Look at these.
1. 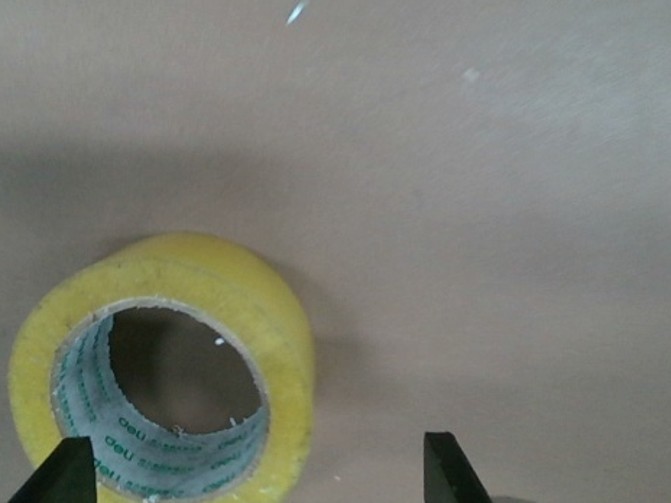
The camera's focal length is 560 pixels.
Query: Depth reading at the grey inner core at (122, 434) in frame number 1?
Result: The grey inner core at (122, 434) in frame number 1 sits about 21.9 centimetres away.
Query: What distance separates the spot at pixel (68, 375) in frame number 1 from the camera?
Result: It's roughly 19.5 centimetres from the lens.
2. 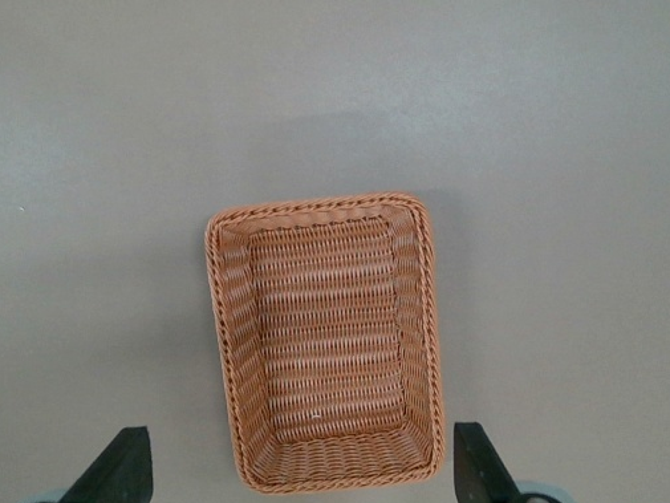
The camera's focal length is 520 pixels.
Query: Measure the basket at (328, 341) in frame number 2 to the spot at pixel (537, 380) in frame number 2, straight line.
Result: 26.3 centimetres
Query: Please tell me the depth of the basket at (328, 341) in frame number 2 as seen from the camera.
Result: Looks like 62.2 centimetres.
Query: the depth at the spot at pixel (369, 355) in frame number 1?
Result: The depth is 22.9 centimetres.
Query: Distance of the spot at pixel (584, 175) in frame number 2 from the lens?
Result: The depth is 58.6 centimetres.
